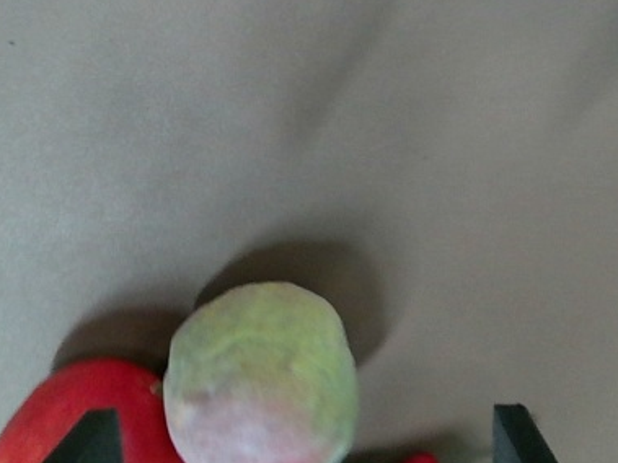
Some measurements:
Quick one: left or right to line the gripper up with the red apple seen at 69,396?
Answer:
left
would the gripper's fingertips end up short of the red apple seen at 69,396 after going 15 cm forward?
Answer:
no
